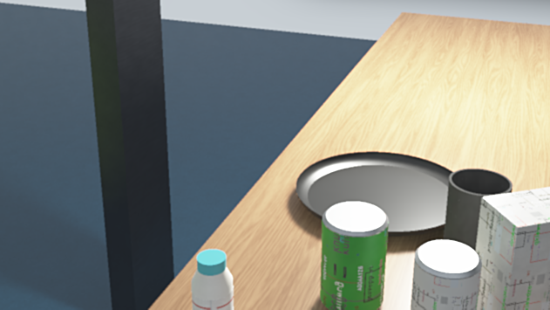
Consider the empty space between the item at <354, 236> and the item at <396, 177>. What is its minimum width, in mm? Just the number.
90

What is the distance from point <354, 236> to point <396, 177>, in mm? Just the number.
377

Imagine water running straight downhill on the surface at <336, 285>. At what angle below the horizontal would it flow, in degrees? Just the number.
90

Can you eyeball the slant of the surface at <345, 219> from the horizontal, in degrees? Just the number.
0

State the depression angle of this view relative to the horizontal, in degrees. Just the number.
24

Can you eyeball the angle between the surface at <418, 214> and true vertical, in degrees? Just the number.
90

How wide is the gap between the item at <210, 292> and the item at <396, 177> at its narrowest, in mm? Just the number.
223

